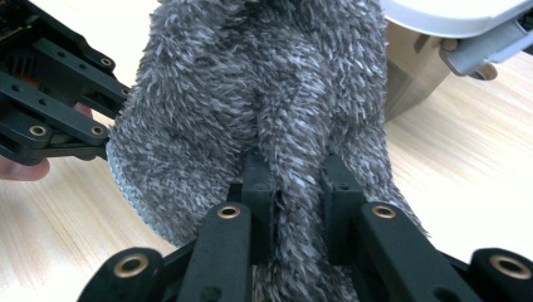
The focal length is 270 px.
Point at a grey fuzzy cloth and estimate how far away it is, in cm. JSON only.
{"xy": [262, 76], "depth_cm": 9.4}
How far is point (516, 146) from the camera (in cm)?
27.1
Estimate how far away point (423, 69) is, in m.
0.208
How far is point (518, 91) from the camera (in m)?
0.319
